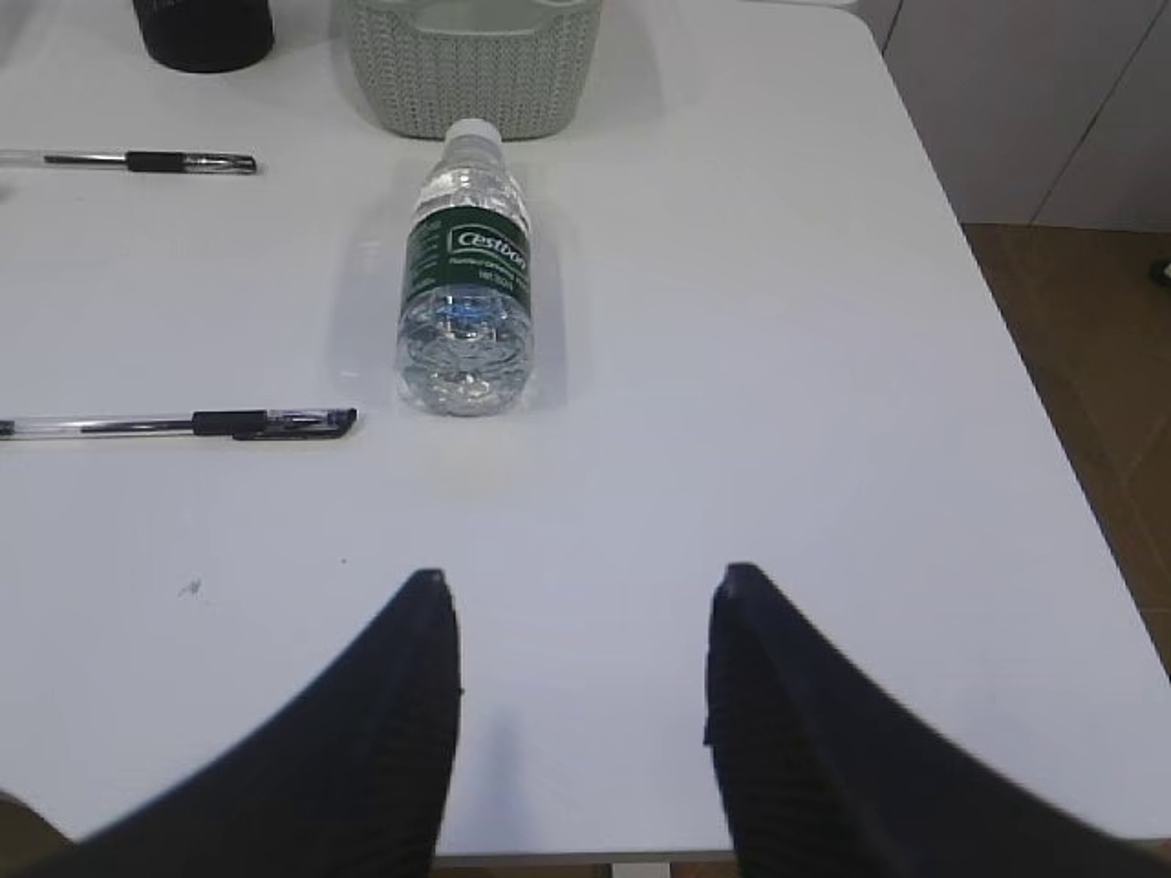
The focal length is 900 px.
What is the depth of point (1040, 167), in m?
1.556
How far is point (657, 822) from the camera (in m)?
0.314
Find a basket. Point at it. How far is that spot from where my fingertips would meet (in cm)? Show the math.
Where the fingertips would meet: at (580, 592), depth ≈ 12.1 cm
Basket: at (472, 63), depth ≈ 49.6 cm
Ahead = object depth - fingertip depth = 49.6 - 12.1 = 37.5 cm
Right of the fingertips ≈ -6.3 cm
Down from the fingertips ≈ -21.3 cm
Total distance = sqrt(ahead^2 + right^2 + down^2) = sqrt(37.5^2 + (-6.3)^2 + (-21.3)^2) = 43.6 cm
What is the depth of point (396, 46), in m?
0.487
